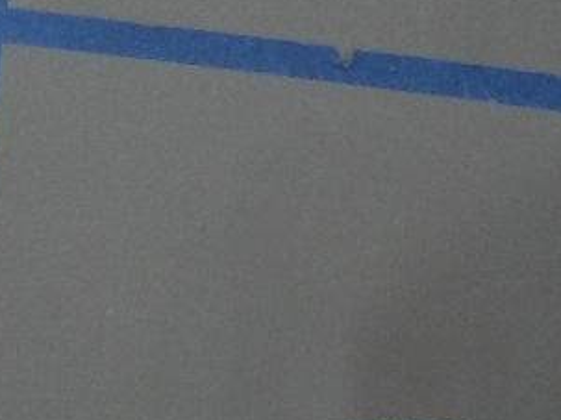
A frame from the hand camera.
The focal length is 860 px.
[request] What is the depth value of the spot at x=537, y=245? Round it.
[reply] Approximately 23 cm.
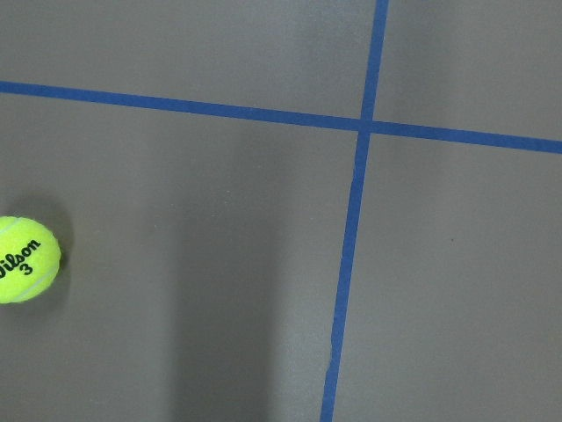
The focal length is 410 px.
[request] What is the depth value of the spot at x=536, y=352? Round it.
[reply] Approximately 33 cm.
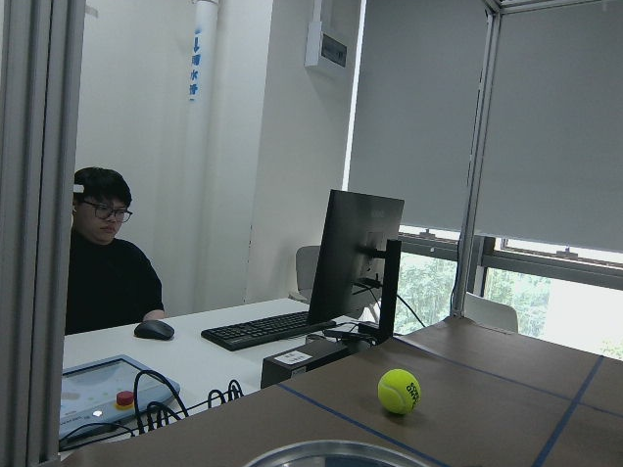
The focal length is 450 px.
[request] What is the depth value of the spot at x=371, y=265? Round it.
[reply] Approximately 129 cm.
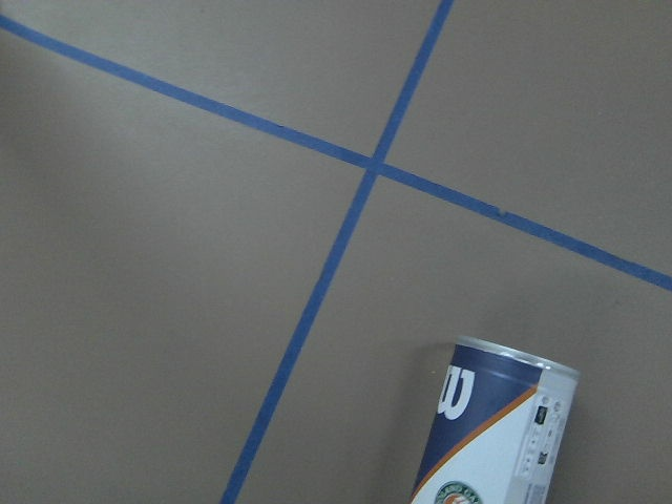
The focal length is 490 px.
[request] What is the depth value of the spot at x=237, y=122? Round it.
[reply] Approximately 39 cm.
